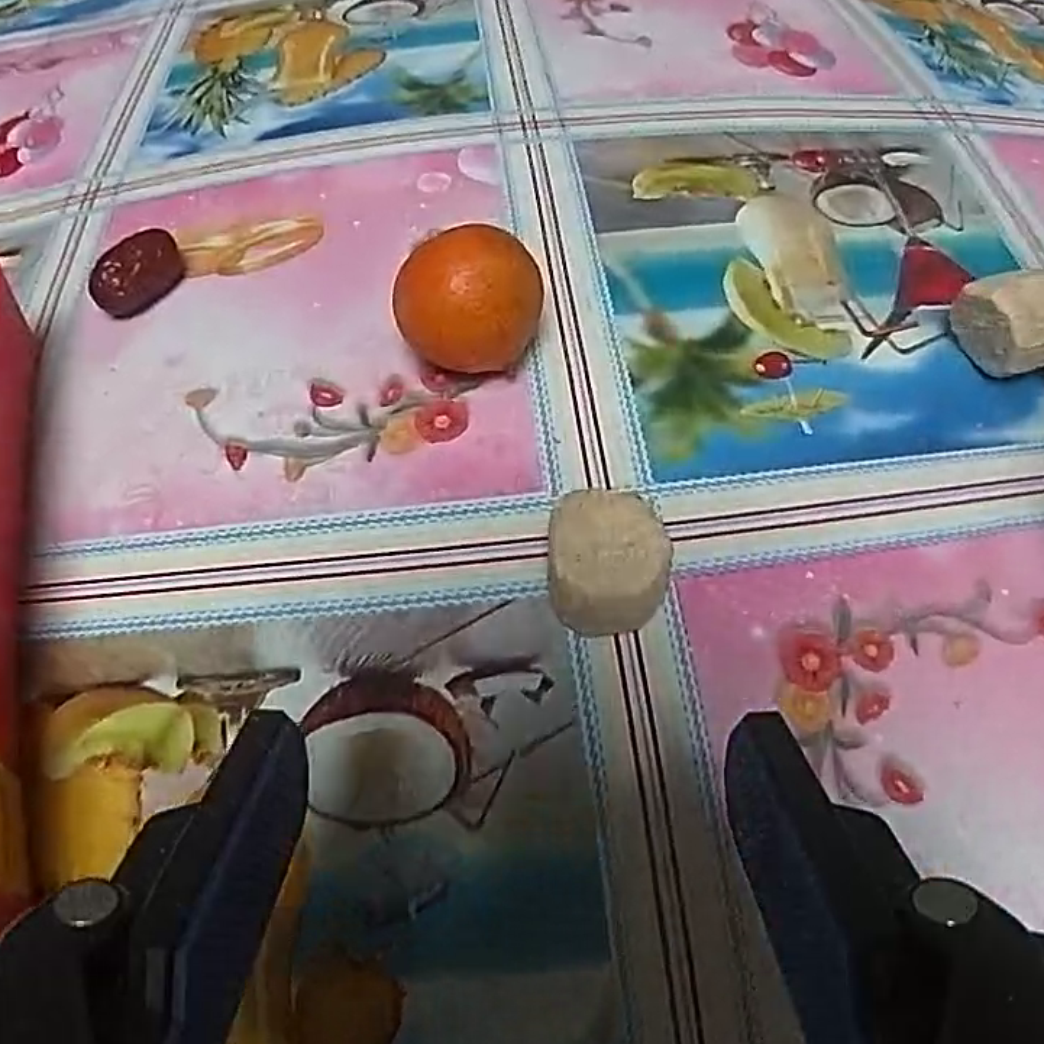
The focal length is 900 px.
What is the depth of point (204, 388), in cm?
21.0
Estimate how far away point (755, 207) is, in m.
0.24
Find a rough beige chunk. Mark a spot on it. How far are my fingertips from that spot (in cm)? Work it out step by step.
Where the fingertips would meet: at (515, 728), depth: about 13.1 cm
Rough beige chunk: at (610, 545), depth: about 16.4 cm
Ahead = object depth - fingertip depth = 16.4 - 13.1 = 3.3 cm
Right of the fingertips: about 1.7 cm
Down from the fingertips: about -2.6 cm
Straight-line distance = sqrt(ahead^2 + right^2 + down^2) = sqrt(3.3^2 + 1.7^2 + (-2.6)^2) = 4.5 cm
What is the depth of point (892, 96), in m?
0.28
